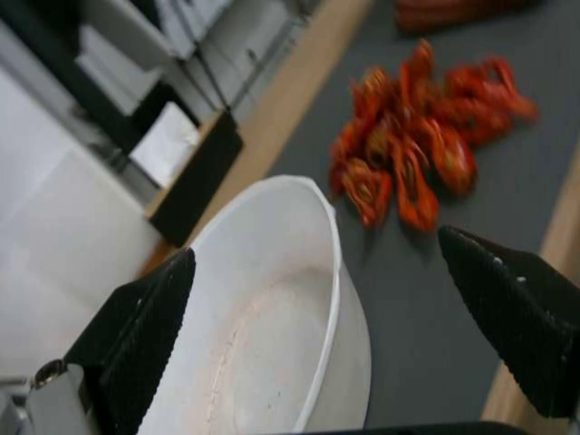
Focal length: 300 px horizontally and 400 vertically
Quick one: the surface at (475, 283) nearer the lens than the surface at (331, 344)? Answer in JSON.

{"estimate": true}

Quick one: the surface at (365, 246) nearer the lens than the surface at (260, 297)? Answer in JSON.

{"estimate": true}

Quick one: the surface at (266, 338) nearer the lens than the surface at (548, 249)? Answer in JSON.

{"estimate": false}

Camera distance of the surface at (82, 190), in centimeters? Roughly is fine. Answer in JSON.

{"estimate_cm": 58}

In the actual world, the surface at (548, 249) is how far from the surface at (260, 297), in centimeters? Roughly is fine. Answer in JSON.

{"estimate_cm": 27}

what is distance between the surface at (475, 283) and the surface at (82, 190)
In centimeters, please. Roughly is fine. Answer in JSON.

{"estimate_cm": 69}

